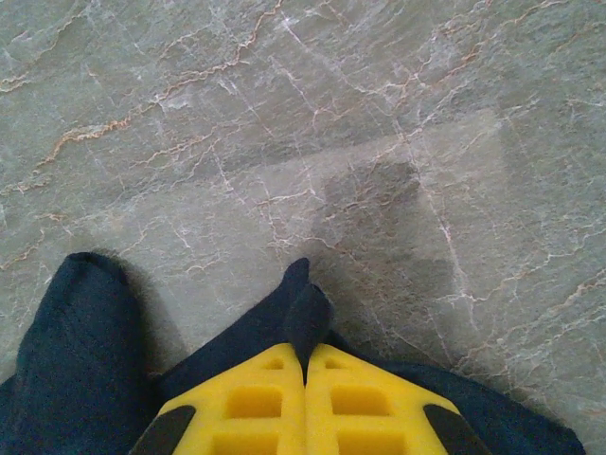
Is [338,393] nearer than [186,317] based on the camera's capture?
Yes

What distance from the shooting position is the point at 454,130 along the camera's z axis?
0.106 meters

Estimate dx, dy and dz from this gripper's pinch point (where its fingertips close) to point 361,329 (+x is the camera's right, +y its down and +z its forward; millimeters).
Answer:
(16, -3, 21)

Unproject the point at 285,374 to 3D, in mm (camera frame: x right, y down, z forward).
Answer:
(-4, 30, 74)

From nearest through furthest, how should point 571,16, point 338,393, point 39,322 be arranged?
point 338,393 < point 571,16 < point 39,322

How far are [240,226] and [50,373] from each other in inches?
2.93

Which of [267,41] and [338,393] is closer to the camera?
[338,393]

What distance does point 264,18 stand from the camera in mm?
112

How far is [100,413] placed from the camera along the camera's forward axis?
111mm

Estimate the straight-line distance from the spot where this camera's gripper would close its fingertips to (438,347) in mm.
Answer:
43

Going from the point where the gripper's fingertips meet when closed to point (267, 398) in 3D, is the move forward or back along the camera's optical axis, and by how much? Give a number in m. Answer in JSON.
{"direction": "back", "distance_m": 0.022}

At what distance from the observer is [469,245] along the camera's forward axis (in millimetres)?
108

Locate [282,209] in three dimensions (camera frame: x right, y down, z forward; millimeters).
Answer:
(-8, -4, 116)

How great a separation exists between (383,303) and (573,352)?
0.181 feet

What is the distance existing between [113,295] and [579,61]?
0.154m

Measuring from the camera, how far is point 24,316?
0.134m

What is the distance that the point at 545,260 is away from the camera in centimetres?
10.5

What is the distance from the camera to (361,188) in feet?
0.365

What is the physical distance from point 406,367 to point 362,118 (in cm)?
7.5

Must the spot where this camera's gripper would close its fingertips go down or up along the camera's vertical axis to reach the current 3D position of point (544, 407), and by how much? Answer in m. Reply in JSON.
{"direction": "down", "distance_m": 0.018}

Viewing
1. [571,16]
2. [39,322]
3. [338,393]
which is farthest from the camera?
[39,322]

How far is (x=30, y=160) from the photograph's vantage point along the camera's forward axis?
0.422 ft

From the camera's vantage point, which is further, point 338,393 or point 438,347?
point 438,347

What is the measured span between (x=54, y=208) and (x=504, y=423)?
0.521ft

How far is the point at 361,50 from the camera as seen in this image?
0.108 meters

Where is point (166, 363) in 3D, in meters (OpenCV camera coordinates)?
(-0.048, 0.048, 0.126)

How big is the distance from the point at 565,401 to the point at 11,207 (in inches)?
7.54
